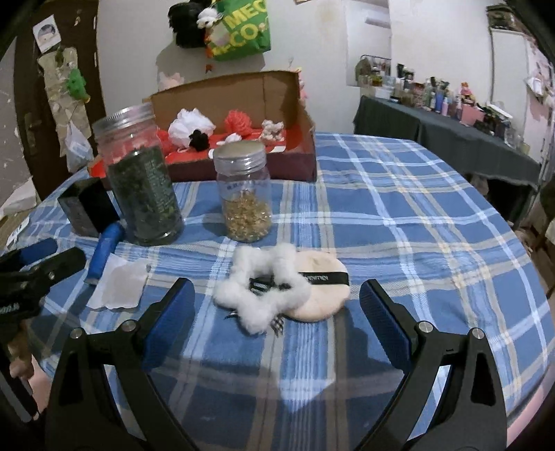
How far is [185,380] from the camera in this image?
91 mm

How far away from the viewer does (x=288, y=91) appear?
40.3 cm

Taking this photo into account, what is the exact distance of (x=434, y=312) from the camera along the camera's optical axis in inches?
4.36

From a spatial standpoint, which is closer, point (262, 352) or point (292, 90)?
point (262, 352)

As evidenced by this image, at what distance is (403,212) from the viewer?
203 millimetres

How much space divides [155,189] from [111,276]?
3.57 inches

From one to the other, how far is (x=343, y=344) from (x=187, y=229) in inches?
6.81

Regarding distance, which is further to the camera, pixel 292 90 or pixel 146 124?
pixel 292 90

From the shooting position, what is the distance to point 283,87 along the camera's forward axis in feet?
1.311

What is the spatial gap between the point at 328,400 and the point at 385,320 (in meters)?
0.056

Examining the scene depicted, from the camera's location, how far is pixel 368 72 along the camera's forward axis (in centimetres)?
96.9

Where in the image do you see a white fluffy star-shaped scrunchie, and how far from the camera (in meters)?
[263, 295], 0.127 meters

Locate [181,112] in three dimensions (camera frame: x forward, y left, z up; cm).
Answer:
(38.0, 20.0, 23.1)

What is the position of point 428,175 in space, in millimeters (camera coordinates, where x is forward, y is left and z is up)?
(267, -237, 71)

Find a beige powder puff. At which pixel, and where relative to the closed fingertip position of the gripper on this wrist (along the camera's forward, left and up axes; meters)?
(322, 288), offset (0.002, -0.029, -0.006)

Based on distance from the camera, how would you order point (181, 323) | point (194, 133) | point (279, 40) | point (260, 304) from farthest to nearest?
point (279, 40)
point (194, 133)
point (260, 304)
point (181, 323)

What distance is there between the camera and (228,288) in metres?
0.133

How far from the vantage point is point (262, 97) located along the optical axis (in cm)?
41.6

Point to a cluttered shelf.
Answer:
[451,103]

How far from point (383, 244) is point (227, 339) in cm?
14.1
